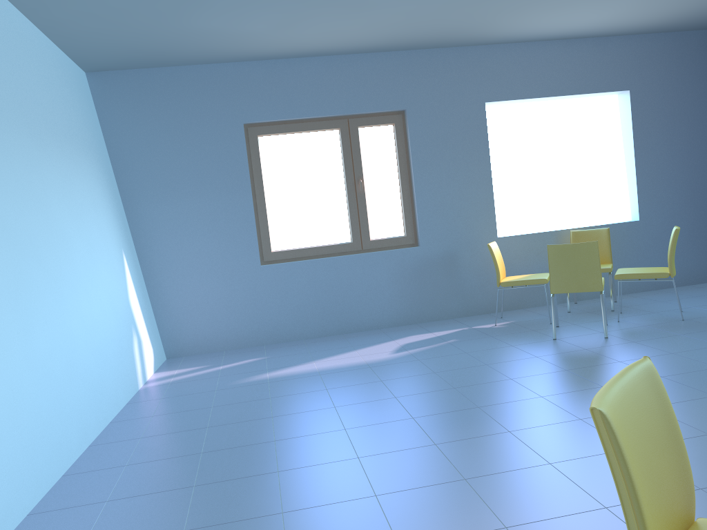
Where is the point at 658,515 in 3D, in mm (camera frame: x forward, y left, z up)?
(1061, -528, -435)

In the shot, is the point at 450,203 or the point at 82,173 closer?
the point at 82,173

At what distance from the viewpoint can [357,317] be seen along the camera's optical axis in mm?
5624

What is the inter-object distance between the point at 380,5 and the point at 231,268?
2.51m

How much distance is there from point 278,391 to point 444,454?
1555 millimetres

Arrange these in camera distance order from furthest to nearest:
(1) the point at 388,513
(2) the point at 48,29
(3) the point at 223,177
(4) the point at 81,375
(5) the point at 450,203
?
(5) the point at 450,203 → (3) the point at 223,177 → (2) the point at 48,29 → (4) the point at 81,375 → (1) the point at 388,513

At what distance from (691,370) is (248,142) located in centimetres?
386

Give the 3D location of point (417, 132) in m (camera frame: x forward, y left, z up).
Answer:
(5.61, -0.59, 1.22)

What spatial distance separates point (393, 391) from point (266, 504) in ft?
4.66

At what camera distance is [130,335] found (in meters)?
4.30

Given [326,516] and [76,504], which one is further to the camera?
[76,504]

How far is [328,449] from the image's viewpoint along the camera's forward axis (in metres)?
2.83

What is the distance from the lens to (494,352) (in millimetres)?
4290

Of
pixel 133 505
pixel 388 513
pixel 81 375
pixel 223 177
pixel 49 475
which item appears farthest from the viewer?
pixel 223 177

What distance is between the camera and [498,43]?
5.68 metres

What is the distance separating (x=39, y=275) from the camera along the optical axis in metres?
2.87

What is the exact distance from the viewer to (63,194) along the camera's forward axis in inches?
141

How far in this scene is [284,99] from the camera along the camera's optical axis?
5401 millimetres

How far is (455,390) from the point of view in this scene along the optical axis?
3.51m

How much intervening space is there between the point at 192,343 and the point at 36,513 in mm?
2924

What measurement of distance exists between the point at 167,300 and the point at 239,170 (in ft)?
4.25

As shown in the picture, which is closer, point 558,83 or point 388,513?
point 388,513

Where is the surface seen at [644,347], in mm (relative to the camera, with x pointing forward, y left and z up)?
(3996, -1899, -538)
